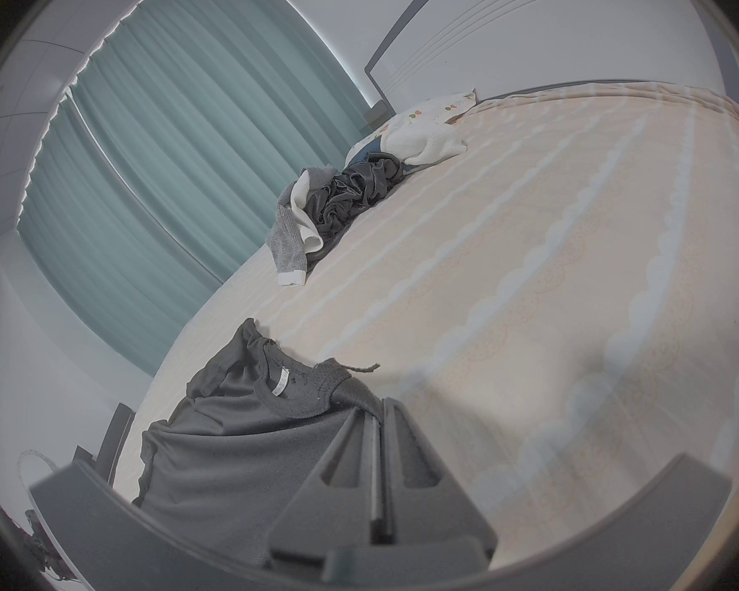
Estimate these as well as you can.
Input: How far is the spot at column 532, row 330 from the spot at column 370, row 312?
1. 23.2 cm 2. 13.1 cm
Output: 2
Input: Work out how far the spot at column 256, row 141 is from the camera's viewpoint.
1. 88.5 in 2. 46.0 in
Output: 2
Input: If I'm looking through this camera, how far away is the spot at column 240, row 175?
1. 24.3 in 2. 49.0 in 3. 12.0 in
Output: 2
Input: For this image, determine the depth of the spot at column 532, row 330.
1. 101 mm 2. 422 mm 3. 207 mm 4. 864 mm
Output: 1
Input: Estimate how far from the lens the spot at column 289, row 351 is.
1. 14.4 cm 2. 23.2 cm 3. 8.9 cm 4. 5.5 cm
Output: 2
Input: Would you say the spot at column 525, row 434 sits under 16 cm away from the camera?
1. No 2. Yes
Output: 2
